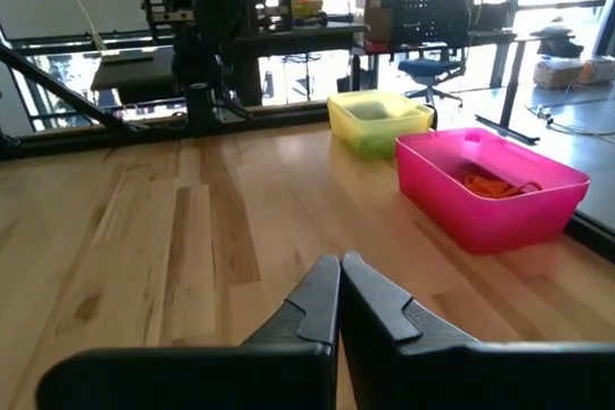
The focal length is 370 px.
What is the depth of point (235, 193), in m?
0.501
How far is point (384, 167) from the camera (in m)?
0.551
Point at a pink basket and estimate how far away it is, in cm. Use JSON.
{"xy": [493, 226], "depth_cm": 33.8}
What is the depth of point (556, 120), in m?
3.206
